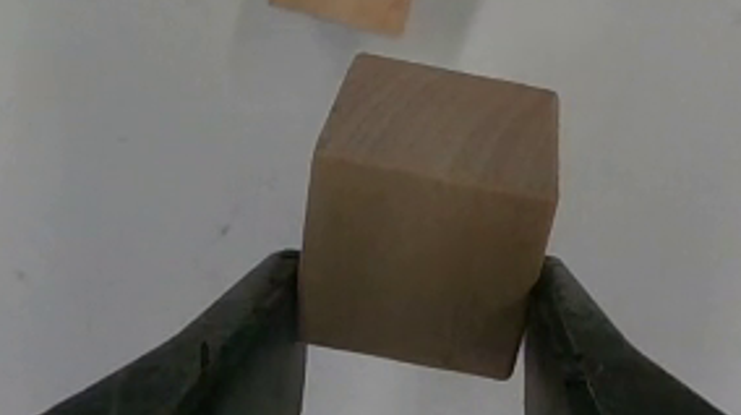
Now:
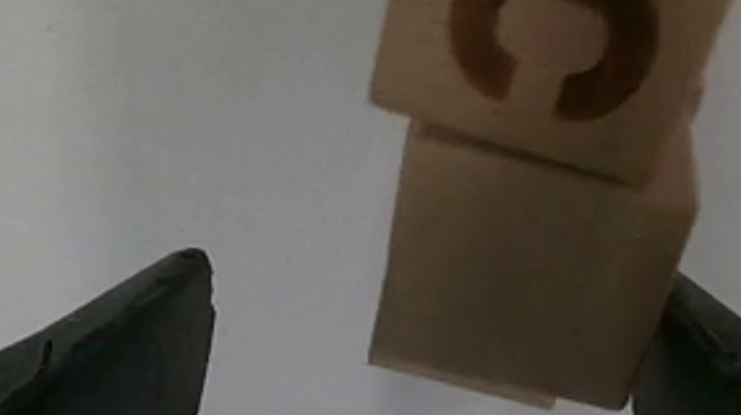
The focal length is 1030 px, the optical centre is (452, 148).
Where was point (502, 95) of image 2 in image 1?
out of view
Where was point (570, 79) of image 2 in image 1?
out of view
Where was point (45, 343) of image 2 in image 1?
on the gripper
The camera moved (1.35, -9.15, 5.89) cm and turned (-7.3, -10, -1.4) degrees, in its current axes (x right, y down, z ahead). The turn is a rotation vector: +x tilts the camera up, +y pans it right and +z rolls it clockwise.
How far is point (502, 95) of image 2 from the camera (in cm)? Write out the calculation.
In image 1: out of view, so can't triangulate
Depth by eye ≈ 9.7 cm
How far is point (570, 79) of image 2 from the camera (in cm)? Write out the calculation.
In image 1: out of view, so can't triangulate
Depth by eye ≈ 9.5 cm
